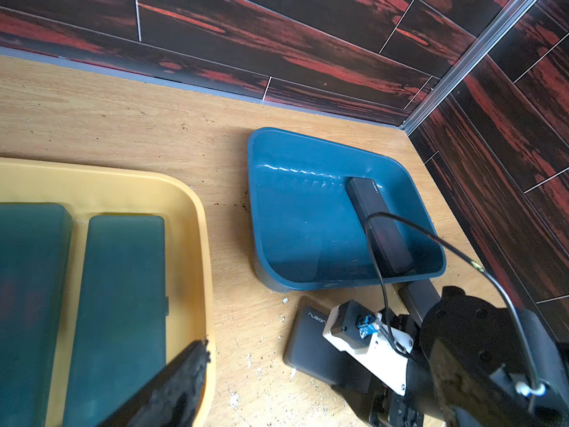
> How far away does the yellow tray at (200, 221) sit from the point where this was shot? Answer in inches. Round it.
11 in
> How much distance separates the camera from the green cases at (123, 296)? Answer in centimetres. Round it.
26 cm
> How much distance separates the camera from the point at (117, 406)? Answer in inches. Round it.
9 in
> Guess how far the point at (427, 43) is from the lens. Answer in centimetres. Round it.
55 cm
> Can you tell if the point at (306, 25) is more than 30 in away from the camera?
no
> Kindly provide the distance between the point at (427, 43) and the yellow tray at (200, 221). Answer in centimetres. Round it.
66 cm
